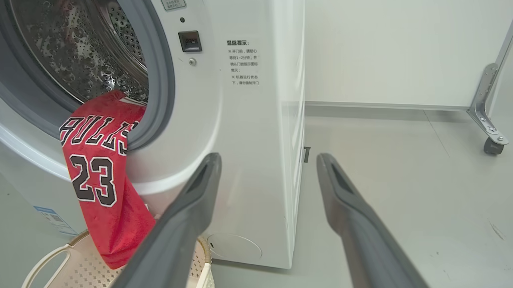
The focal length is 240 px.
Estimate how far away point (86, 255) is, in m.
0.47
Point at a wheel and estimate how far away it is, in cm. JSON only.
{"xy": [492, 148], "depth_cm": 71.0}
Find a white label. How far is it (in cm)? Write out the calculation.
Pixel: (242, 52)
Edges: (241, 39), (243, 85)
Apparent span = √((243 − 241)² + (85 − 39)²) = 46 px
Physical span ≈ 4.5 cm
Depth = focal length × physical span / apparent span = 240 × 4.5 / 46 = 23.5 cm
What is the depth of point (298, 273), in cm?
51.2
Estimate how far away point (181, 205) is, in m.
0.08
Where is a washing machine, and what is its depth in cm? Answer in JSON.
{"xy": [172, 30], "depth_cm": 25.6}
